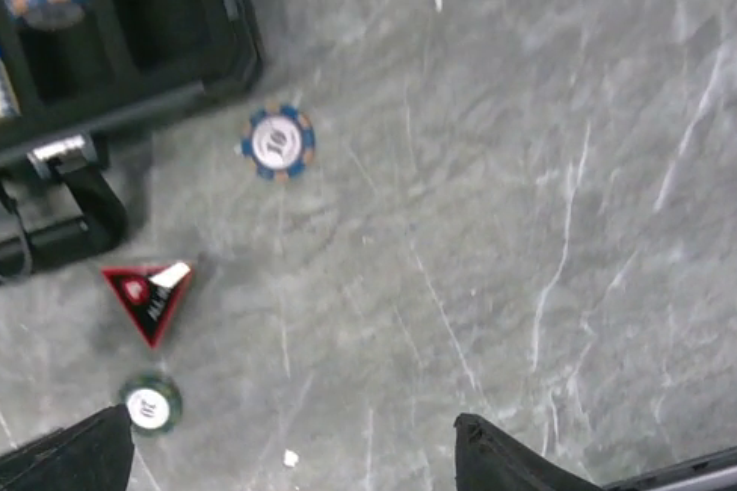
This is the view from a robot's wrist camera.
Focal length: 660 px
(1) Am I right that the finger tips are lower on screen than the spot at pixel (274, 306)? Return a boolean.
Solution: True
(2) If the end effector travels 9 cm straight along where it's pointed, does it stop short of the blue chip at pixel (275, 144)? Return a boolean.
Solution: True
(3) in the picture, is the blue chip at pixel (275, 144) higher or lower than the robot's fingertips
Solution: Higher
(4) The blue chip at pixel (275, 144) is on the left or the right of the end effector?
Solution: left
